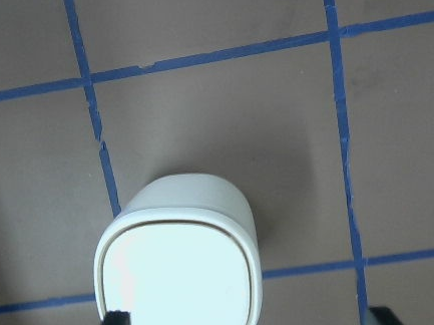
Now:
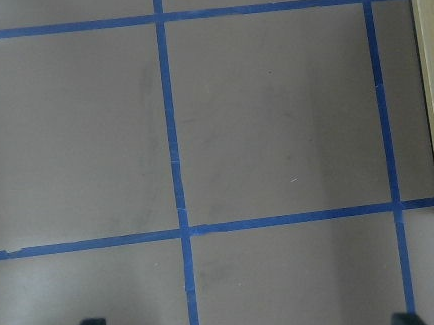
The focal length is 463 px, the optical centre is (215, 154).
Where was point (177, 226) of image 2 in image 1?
[325, 27]
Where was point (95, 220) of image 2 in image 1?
[231, 26]
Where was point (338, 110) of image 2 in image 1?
out of view
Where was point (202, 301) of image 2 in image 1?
[353, 111]
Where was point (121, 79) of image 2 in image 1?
out of view
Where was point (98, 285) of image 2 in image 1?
[239, 98]
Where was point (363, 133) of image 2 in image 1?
out of view
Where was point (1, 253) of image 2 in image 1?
[134, 68]
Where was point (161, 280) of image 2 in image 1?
[307, 90]
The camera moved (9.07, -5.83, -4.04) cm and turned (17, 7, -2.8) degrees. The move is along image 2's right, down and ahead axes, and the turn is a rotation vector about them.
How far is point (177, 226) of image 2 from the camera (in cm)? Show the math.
Same point in image 1: (325, 27)
Lens distortion: small
With the camera's turn undone = (325, 27) rotated by (-17, -7, 2.8) degrees = (266, 173)
Parallax in x = 266 - 177 = 89 px
Pixels from centre = 266 - 215 = 51 px
Depth = (focal length * move right - pixels from centre * move ahead) / parallax = (463 * 9.07 - 51 * (-4.04)) / 89 = (4199.41 - (-206.04)) / 89 = 4405.45 / 89 = 49.5 cm
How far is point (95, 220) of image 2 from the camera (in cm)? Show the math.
Same point in image 1: (231, 26)
Lens distortion: small
With the camera's turn undone = (231, 26) rotated by (-17, -7, 2.8) degrees = (177, 166)
Parallax in x = 177 - 95 = 82 px
Pixels from centre = 177 - 215 = -38 px
Depth = (focal length * move right - pixels from centre * move ahead) / parallax = (463 * 9.07 - (-38) * (-4.04)) / 82 = (4199.41 - 153.52) / 82 = 4045.89 / 82 = 49.3 cm
